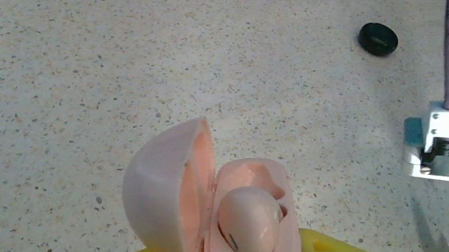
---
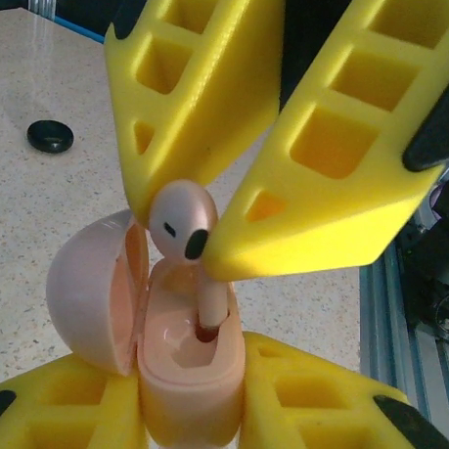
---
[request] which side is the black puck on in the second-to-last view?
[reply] right
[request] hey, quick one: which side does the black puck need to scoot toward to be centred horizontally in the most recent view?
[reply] right
